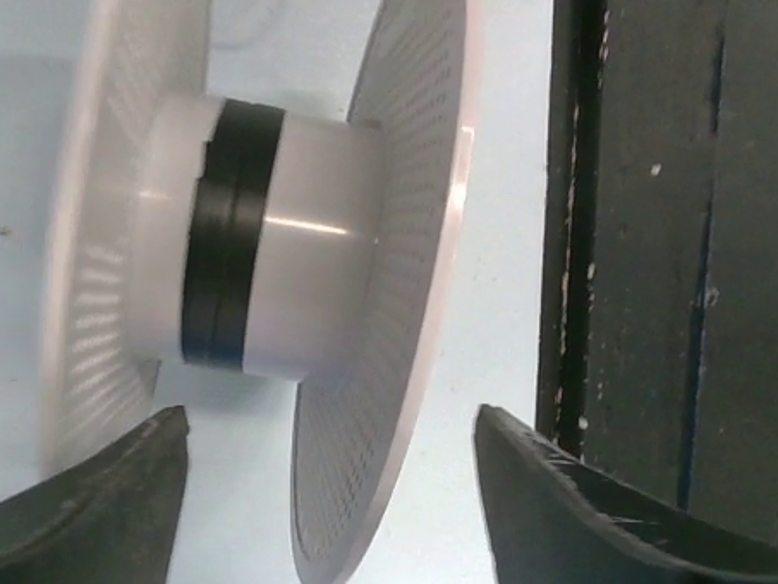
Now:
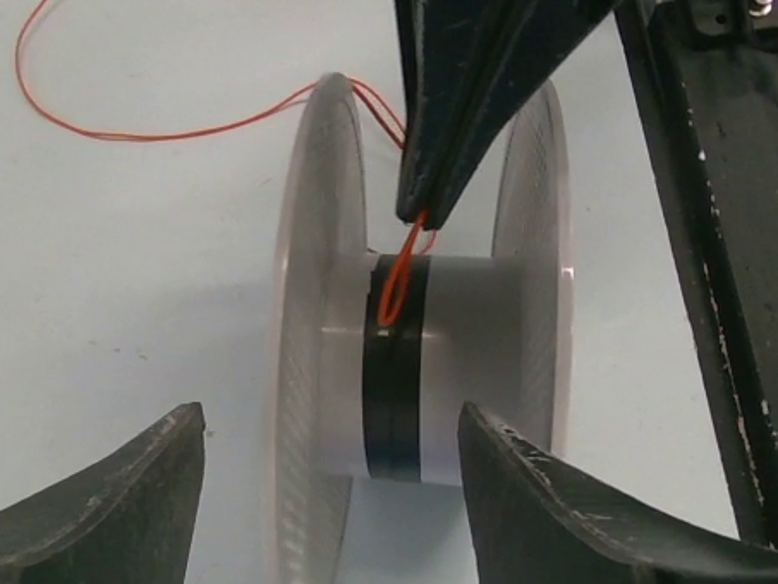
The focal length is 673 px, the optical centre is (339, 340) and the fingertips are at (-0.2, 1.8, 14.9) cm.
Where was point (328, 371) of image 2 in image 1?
[143, 244]
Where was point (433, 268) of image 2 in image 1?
[285, 134]
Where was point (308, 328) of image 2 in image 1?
[122, 196]
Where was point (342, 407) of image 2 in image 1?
[157, 290]
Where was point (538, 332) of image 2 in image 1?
[408, 241]
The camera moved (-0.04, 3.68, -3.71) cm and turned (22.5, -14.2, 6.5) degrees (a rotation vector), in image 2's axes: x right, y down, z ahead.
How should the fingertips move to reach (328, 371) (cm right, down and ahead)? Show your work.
Same point in image 1: (143, 244)
Lens distortion: small
Corrected for the turn = (143, 244) rotated by (-22.5, 14.2, -6.5) degrees = (320, 525)
Disparity in y = 525 − 371 = 154 px
Pixels from centre = 525 − 340 = 185 px
Depth = (focal length × move down − pixels from centre × move ahead) ÷ disparity = (673 × 3.68 − 185 × (-3.71)) ÷ 154 = (2476.64 − (-686.35)) ÷ 154 = 3162.99 ÷ 154 = 20.5 cm
Right of the camera = (x − centre x) × depth ÷ focal length = (328 − 339) × 20.5 ÷ 673 = -0.3 cm
Down from the camera = (y − centre y) × depth ÷ focal length = (371 − 340) × 20.5 ÷ 673 = 0.9 cm
From the fingertips = (right, down, depth) − fingertips = (-0.3, 0.9, 20.5) − (-0.2, 1.8, 14.9) = (-0.1, -0.9, 5.6) cm
Between the fingers? no
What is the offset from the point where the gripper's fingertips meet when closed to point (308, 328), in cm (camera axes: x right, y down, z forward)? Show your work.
Same point in image 1: (122, 196)
Lens distortion: small
Corrected for the turn = (122, 196) rotated by (-22.5, 14.2, -6.5) degrees = (298, 480)
Disparity in y = 480 − 328 = 152 px
Pixels from centre = 480 − 340 = 140 px
Depth = (focal length × move down − pixels from centre × move ahead) ÷ disparity = (673 × 3.68 − 140 × (-3.71)) ÷ 152 = (2476.64 − (-519.4)) ÷ 152 = 2996.04 ÷ 152 = 19.7 cm
Right of the camera = (x − centre x) × depth ÷ focal length = (308 − 339) × 19.7 ÷ 673 = -0.9 cm
Down from the camera = (y − centre y) × depth ÷ focal length = (328 − 340) × 19.7 ÷ 673 = -0.4 cm
From the fingertips = (right, down, depth) − fingertips = (-0.9, -0.4, 19.7) − (-0.2, 1.8, 14.9) = (-0.7, -2.2, 4.8) cm
Between the fingers? no
